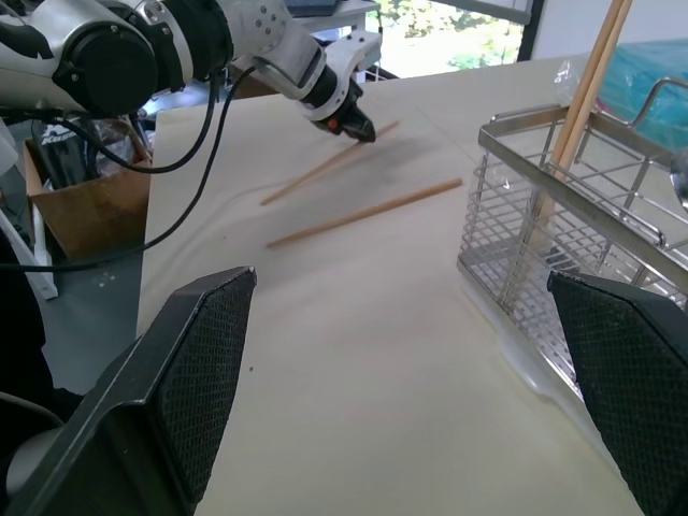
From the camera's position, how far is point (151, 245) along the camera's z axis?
15.98 inches

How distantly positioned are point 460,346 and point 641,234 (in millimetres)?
149

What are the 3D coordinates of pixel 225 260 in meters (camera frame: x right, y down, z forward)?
(-0.103, 0.003, 0.388)

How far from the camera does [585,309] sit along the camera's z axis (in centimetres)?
8.7

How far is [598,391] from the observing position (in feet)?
0.268

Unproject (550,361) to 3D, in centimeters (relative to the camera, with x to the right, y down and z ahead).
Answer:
(14.2, 7.0, 28.4)

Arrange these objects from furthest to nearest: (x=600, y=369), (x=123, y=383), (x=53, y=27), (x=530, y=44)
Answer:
(x=530, y=44) → (x=53, y=27) → (x=600, y=369) → (x=123, y=383)

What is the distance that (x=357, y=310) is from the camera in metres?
0.339

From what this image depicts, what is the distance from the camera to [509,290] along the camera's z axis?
0.310m

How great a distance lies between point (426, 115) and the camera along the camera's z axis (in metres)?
0.611

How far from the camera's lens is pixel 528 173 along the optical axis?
24.8 cm

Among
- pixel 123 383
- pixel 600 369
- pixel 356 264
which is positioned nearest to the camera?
pixel 123 383

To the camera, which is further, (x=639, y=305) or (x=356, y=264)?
(x=356, y=264)

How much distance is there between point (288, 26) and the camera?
37.8cm

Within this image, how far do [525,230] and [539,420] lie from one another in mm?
120

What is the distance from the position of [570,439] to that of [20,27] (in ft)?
1.333

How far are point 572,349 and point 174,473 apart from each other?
0.082m

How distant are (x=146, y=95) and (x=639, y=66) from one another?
578mm

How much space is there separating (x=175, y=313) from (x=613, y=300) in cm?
7.8

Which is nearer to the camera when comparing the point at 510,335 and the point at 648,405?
the point at 648,405

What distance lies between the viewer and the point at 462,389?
0.284 meters

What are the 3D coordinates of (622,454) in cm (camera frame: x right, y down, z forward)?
(5.0, 3.5, 7.4)
